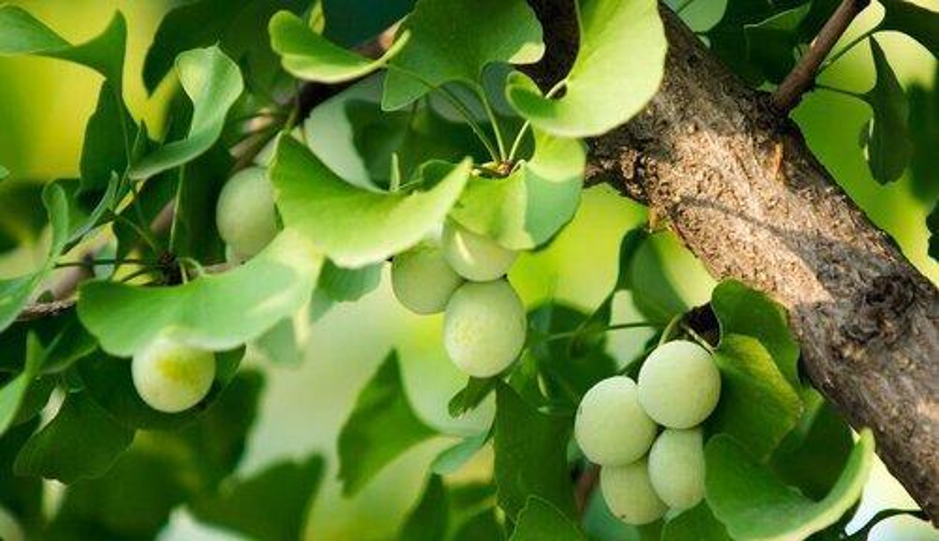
Question: Please tell me how long the cluster of fruit located at (x=639, y=438) is. Roughly is fine.
Answer: about 0.05 m

Question: Camera-to-cluster of fruit located at (x=639, y=438) range? Roughly is fine.
Answer: about 0.74 m

Question: Tell me if the cluster of fruit located at (x=639, y=438) would slide into a 0.05 m opening without touching the sides.
Answer: yes

Question: Let's figure out how wide the ripening fruit located at (x=485, y=327) is. Roughly is fine.
Answer: about 0.02 m

Question: How much distance separates the camera from the green leaf located at (x=205, y=303)? Roughly is fine.
Answer: about 0.66 m

Question: How far into the scene is the ripening fruit located at (x=485, y=327), counting from the camera? Roughly is fine.
Answer: about 0.72 m

